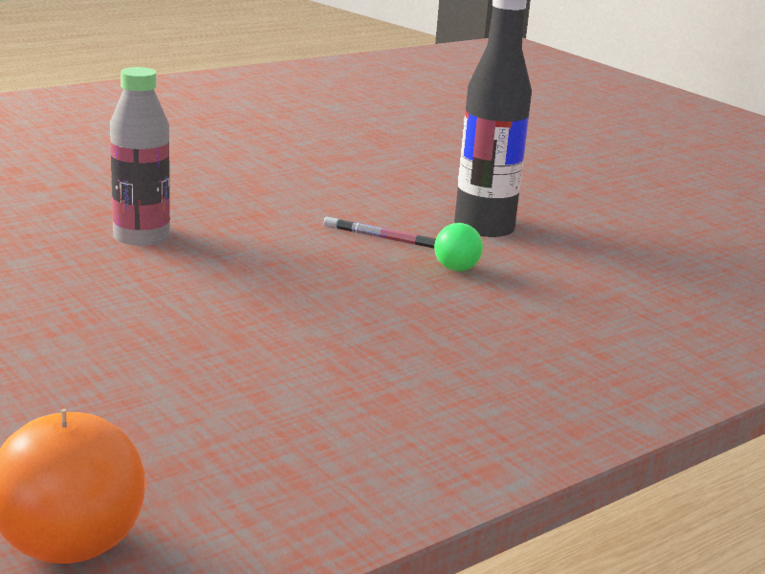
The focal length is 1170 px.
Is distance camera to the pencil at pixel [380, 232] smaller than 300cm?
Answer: Yes.
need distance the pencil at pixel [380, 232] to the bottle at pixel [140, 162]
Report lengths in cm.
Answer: Approximately 23.1cm.
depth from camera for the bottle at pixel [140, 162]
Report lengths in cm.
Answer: Approximately 101.8cm.
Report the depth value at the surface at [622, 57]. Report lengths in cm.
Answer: Approximately 444.4cm.
